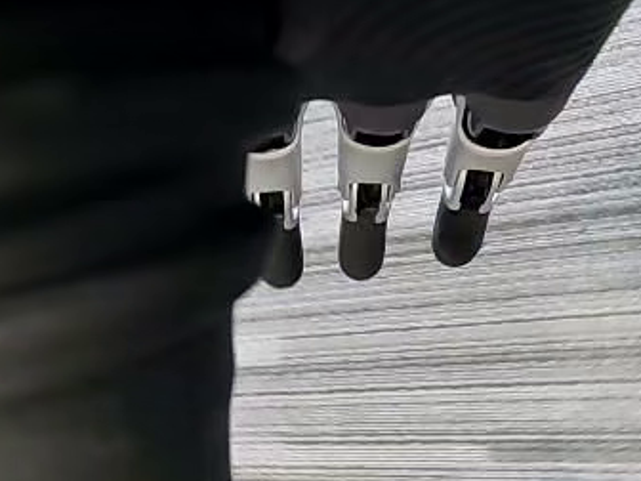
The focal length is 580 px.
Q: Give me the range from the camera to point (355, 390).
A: 23.3 inches.
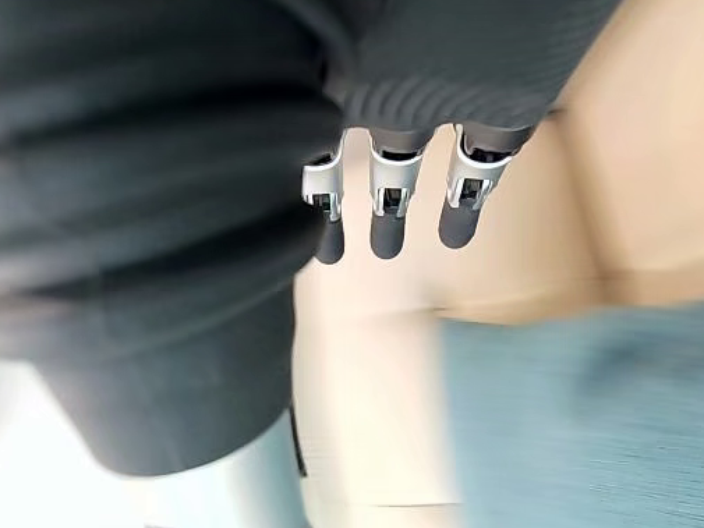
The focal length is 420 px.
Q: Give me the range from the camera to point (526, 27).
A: 2.7 inches.
